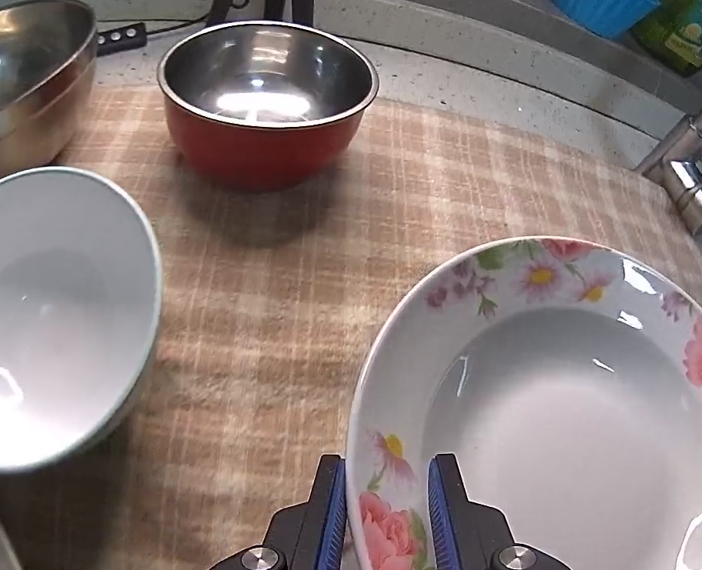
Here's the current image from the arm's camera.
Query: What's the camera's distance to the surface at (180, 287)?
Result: 20.8 cm
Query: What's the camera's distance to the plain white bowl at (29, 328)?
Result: 16.1 cm
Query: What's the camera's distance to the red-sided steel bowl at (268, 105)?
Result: 26.2 cm
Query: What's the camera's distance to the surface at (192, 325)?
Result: 20.1 cm
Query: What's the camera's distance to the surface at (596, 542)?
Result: 13.7 cm
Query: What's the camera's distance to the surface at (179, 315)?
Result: 20.1 cm
